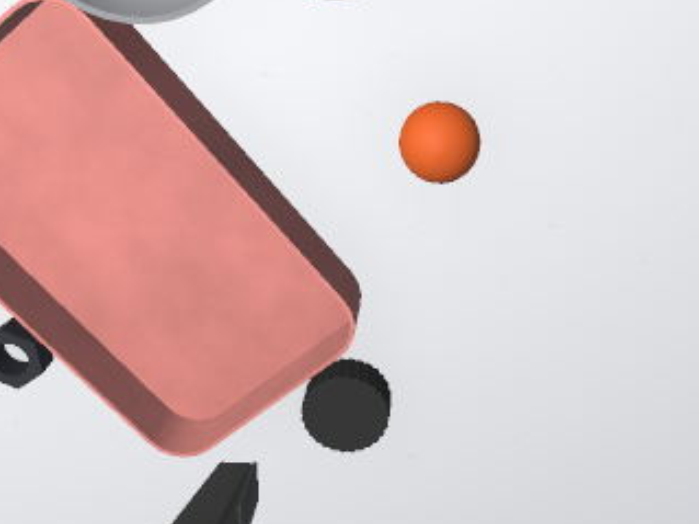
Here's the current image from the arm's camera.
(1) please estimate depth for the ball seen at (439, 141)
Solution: 449mm
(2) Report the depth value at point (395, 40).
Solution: 472mm
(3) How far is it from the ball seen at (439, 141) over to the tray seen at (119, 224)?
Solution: 182mm
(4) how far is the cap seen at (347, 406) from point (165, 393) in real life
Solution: 108mm
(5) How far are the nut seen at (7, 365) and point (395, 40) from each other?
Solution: 283mm
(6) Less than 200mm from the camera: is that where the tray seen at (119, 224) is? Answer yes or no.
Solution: No
